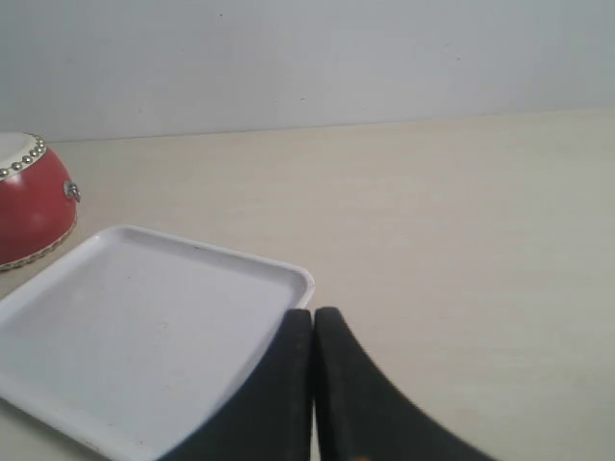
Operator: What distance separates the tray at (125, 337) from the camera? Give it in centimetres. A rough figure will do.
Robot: About 38 cm.
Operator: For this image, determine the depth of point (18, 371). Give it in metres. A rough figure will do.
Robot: About 0.37 m.
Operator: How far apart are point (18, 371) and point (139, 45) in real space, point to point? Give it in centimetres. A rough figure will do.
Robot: About 46 cm.
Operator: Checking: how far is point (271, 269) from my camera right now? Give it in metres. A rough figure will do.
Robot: About 0.44 m.
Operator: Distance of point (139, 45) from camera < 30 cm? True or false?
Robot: False.
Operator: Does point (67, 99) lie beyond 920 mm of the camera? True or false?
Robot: False.
